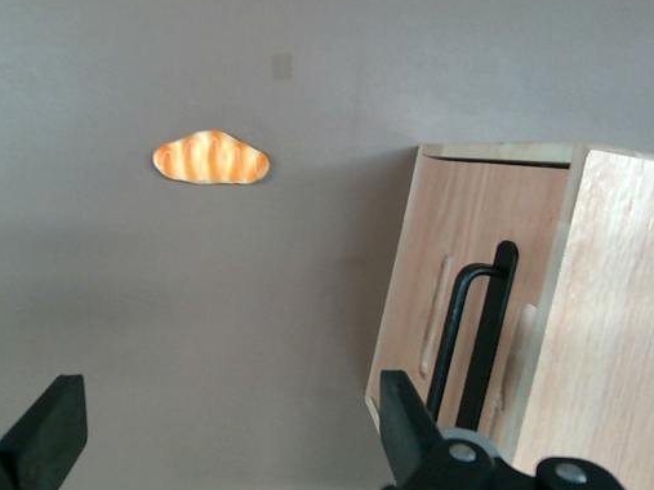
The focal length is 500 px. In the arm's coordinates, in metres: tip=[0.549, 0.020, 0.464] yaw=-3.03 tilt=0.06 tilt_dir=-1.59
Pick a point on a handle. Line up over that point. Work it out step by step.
Handle: pixel (488, 337)
Where the gripper would land: (252, 200)
Error right in the image ≈ 0.180 m
Error up in the image ≈ -0.076 m
Image right, in the arm's axes = (cos(yaw), sin(yaw)) = (cos(-3.03), sin(-3.03)) = (-0.994, -0.111)
Image up, in the arm's axes = (-sin(yaw), cos(yaw)) = (0.111, -0.994)
Move = error right × image right + error up × image up = 0.180 × (-0.994, -0.111) + (-0.076) × (0.111, -0.994) = (-0.187, 0.056) m
Target = tip + move = (0.549, 0.020) + (-0.187, 0.056) = (0.362, 0.076) m
Distance to move = √((-0.187)² + 0.056²) = 0.195 m
Lined up already (within 0.02 m)? 0.195 ≥ 0.02, so no
